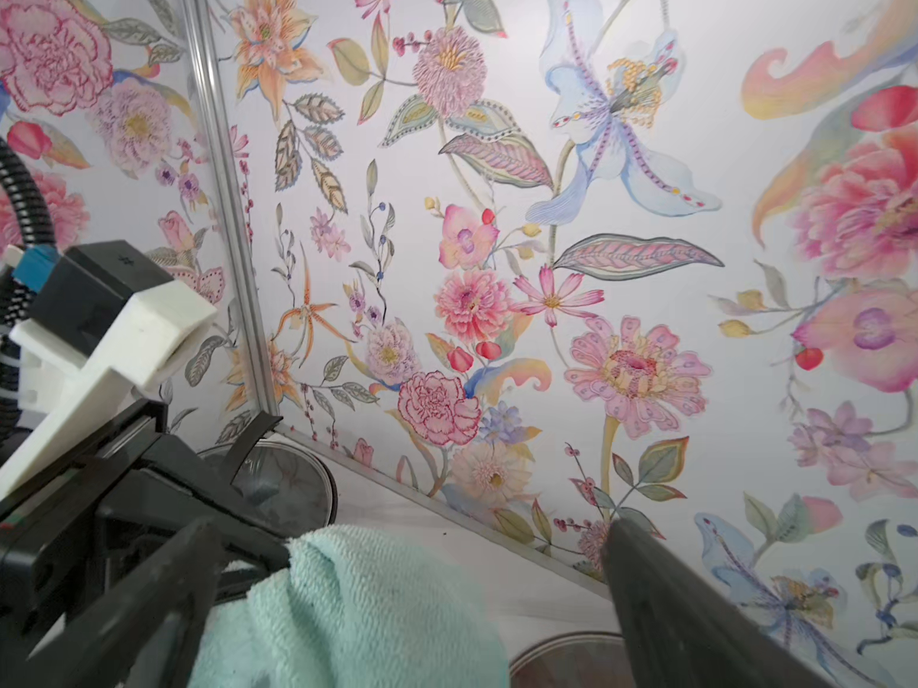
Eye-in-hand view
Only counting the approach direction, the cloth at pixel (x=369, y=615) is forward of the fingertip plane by 2 centimetres.
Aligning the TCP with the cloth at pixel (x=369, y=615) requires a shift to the left.
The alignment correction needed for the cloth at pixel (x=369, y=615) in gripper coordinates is 1 centimetre to the left and 6 centimetres down.
